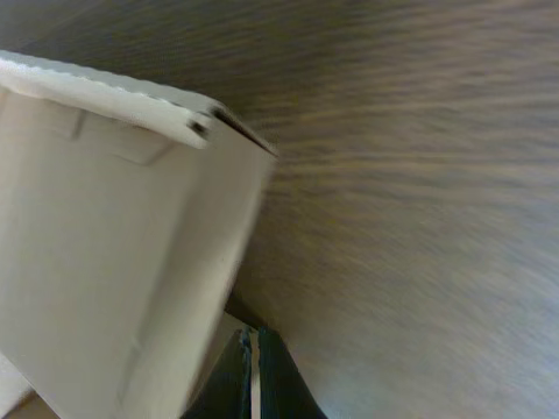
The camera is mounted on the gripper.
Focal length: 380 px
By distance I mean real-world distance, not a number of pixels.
Query: Checking: how far is the spot at pixel x=474, y=25 from the spot at pixel x=462, y=286?
Result: roughly 0.090 m
Query: distance camera the spot at pixel x=134, y=307
Result: The depth is 0.146 m.
Query: Depth to the spot at pixel x=443, y=248, please.
Result: 0.145 m, roughly.
Query: I'd like the distance from the camera to the spot at pixel x=535, y=292.
Result: Depth: 0.133 m.
Query: From the viewpoint of this shot, is the spot at pixel x=474, y=25 under 0.07 m away?
Result: no
Query: What's the distance from my viewpoint to the spot at pixel x=50, y=156?
Result: 0.180 m from the camera.
Query: How far away from the viewer does the spot at pixel x=462, y=286 sit?
Result: Depth: 0.146 m.
